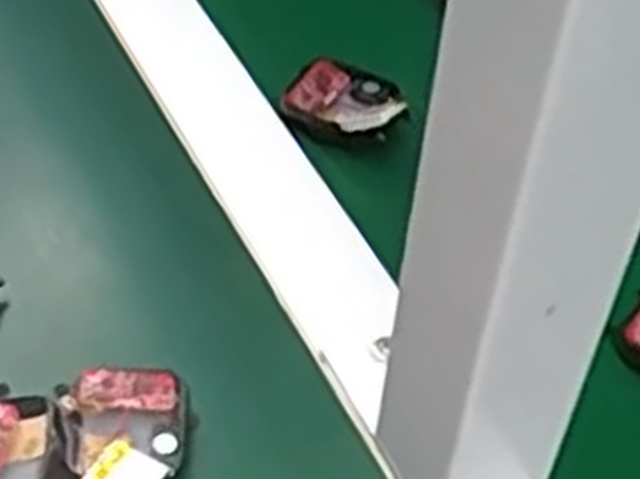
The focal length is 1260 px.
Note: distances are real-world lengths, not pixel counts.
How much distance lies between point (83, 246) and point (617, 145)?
9.66 inches

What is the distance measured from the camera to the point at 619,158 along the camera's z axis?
28.6 centimetres

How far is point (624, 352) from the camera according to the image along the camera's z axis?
0.438 m

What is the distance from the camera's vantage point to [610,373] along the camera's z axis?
44.0 cm

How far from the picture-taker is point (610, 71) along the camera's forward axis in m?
0.263

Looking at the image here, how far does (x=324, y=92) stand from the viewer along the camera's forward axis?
1.694 ft

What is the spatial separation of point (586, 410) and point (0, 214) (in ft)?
0.746

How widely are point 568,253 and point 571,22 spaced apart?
2.98 inches

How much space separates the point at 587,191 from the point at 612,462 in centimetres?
17.4

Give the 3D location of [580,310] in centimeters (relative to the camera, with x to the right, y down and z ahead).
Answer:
(6.6, 1.8, 32.4)

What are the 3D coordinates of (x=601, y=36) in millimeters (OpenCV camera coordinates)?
(55, -39, 253)

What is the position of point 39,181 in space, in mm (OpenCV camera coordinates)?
(-108, -23, 481)

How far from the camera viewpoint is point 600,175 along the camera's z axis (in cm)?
28.8

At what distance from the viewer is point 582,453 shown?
1.442 feet

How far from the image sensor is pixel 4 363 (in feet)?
1.466

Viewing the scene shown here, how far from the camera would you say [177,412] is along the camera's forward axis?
396 mm

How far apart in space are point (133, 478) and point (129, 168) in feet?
0.477
